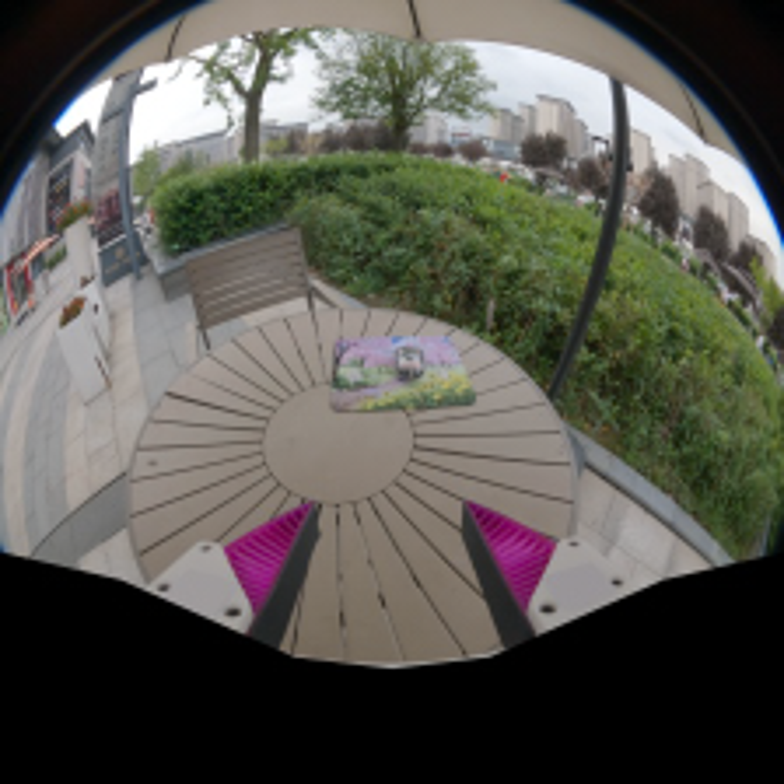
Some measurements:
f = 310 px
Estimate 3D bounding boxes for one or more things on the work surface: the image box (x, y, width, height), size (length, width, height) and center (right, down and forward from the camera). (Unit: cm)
1. colorful picture placemat: [332, 336, 144, 77], [26.3, 19.9, 2.4], [1.9, -4.9, 61.2] cm

